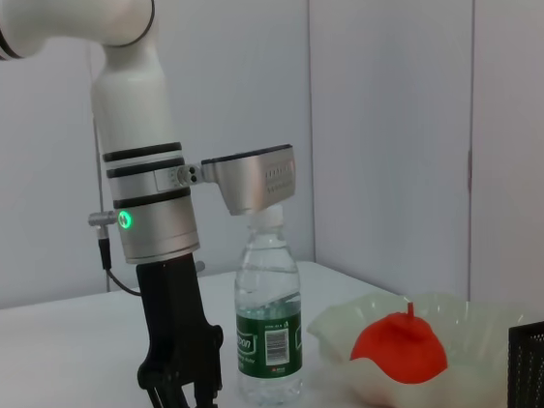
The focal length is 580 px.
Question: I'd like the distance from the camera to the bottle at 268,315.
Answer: 51.4 centimeters

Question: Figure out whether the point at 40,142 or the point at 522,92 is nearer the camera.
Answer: the point at 522,92

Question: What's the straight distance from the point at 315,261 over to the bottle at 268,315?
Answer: 59.3 centimeters

